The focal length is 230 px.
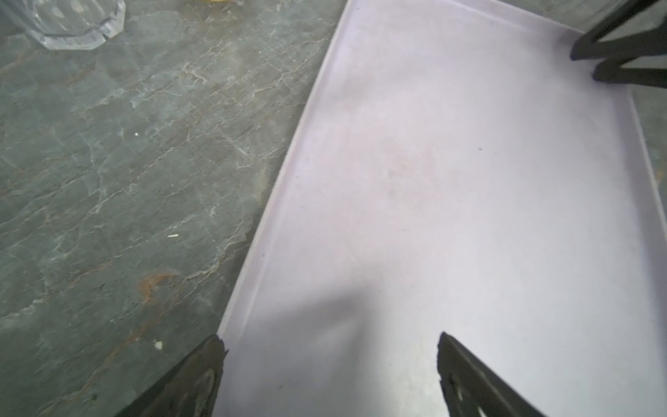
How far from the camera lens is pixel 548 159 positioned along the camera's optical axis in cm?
18.5

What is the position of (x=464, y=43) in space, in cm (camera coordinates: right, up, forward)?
(12.5, 14.7, 21.9)

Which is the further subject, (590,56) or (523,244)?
(590,56)

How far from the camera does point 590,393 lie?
13.4cm

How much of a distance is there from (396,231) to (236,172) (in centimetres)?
10.9

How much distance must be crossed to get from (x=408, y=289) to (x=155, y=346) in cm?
13.8

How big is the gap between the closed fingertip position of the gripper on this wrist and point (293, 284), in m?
0.05

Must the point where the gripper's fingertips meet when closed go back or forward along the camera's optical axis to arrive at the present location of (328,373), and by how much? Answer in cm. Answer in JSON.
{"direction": "forward", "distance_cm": 2.8}

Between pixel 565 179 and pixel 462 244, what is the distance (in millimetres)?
110

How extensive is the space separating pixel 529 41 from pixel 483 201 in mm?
190

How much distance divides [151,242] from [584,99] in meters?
0.36

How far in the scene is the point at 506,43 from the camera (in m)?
0.23

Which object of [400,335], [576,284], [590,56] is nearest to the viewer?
[400,335]

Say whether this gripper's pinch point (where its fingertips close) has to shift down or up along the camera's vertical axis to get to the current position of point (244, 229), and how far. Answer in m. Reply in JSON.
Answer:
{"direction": "up", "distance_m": 0.041}

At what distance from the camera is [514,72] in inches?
8.44

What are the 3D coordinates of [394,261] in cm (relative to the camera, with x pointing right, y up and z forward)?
(3.9, -2.9, 14.4)

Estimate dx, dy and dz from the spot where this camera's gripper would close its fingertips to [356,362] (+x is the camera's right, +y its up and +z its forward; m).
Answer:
(0.014, -0.025, 0.031)

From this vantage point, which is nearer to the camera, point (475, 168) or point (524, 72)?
point (475, 168)

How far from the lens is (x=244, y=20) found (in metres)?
0.20

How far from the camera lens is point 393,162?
166 mm

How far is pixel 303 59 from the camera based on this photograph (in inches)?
7.46

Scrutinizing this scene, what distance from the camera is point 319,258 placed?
0.457ft

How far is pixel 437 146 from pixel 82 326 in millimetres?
234

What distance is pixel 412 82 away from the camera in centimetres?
19.3

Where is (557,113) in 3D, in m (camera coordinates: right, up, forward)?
(0.198, 0.081, 0.204)

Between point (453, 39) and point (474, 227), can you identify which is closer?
point (474, 227)

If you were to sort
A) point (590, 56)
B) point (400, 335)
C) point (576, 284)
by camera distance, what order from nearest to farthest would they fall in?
1. point (400, 335)
2. point (576, 284)
3. point (590, 56)
